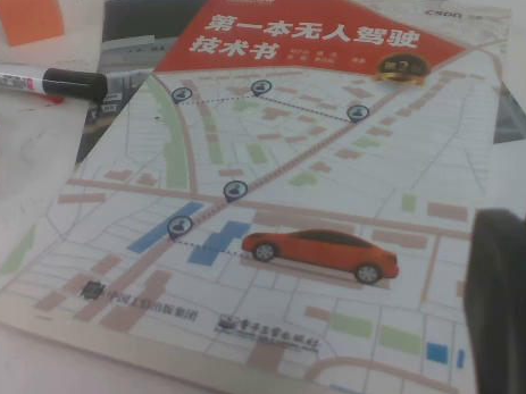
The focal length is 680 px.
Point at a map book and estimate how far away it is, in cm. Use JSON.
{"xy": [260, 233], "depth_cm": 27.7}
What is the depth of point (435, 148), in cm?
30.4
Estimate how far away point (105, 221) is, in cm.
29.4
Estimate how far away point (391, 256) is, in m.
0.26
